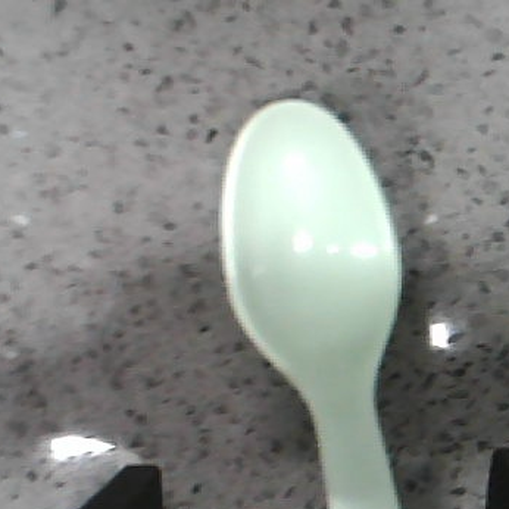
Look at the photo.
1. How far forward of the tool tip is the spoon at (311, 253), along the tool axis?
about 2.7 cm
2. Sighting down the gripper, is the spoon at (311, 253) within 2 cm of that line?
no
